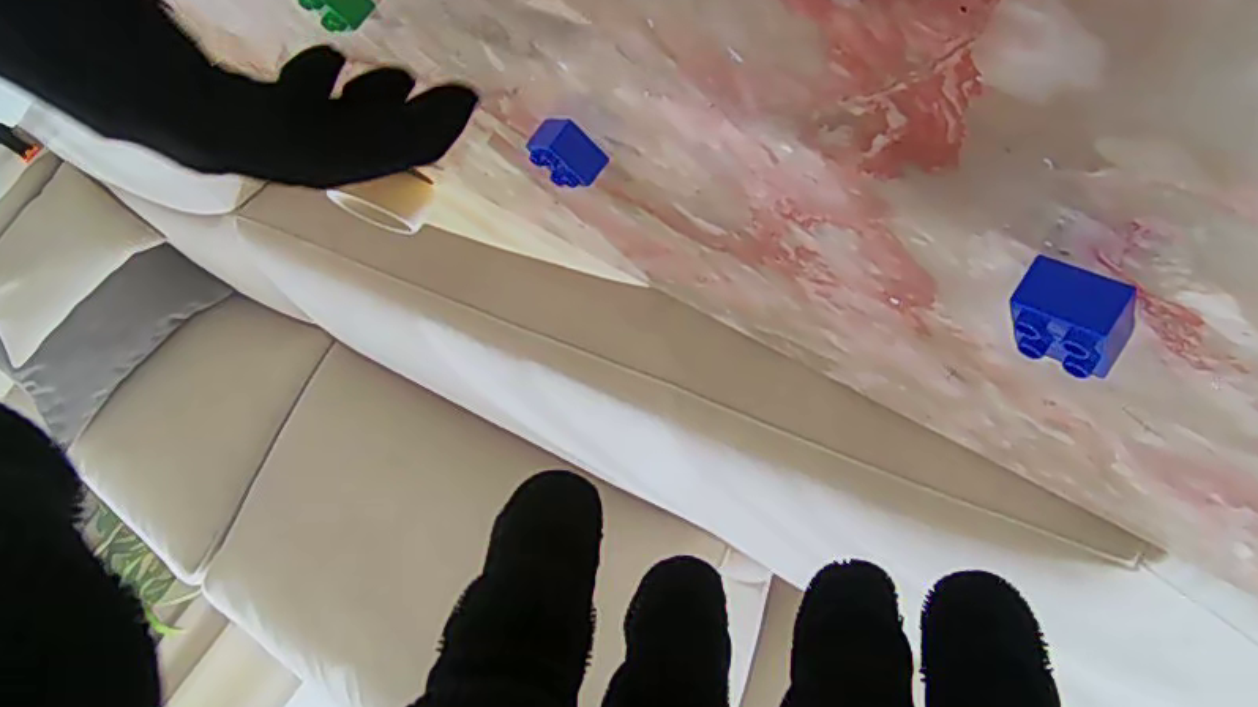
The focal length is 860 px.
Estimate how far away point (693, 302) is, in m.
0.561
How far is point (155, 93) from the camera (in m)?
0.244
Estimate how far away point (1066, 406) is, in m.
0.360
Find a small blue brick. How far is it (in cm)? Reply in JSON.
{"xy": [1072, 303], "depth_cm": 26.9}
